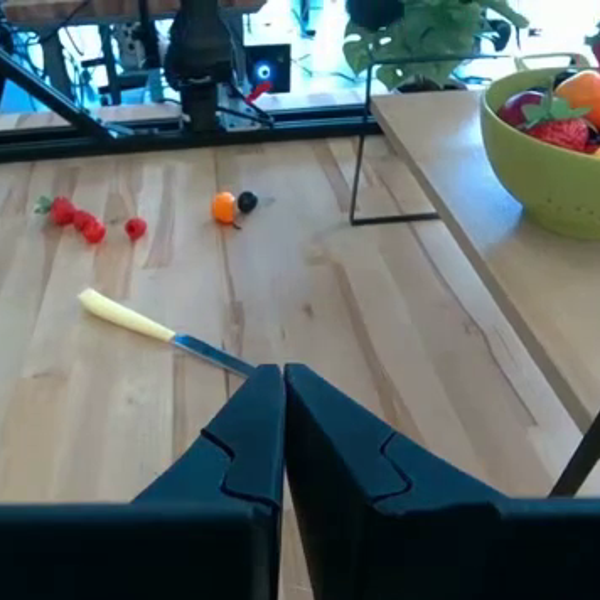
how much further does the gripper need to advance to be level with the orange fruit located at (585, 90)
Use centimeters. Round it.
The orange fruit located at (585, 90) is 24cm ahead.

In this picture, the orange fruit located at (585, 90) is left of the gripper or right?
Pretty sure it's right.

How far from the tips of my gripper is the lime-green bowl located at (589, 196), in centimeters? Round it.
About 27cm straight-line.

